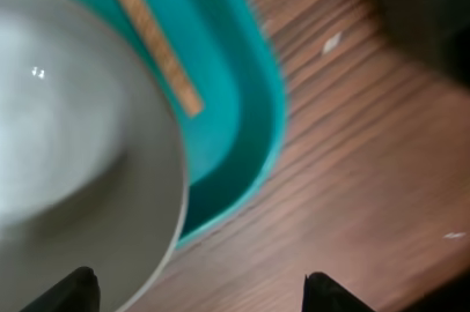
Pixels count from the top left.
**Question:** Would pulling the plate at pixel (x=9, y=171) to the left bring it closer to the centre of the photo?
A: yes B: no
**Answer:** B: no

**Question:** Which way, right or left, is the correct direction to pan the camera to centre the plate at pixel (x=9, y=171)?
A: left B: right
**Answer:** A: left

